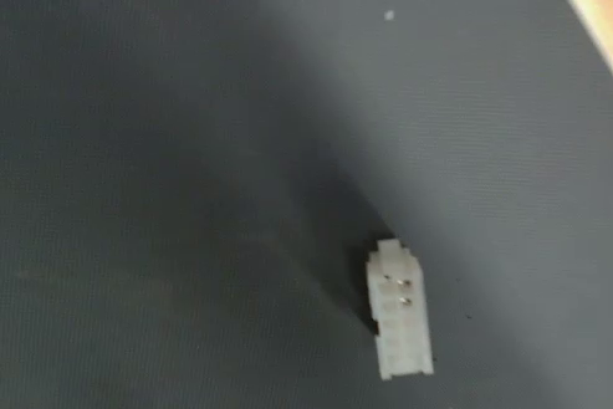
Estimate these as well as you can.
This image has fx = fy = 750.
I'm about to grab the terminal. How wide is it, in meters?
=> 0.012
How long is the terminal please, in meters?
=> 0.033
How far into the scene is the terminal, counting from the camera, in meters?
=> 0.168
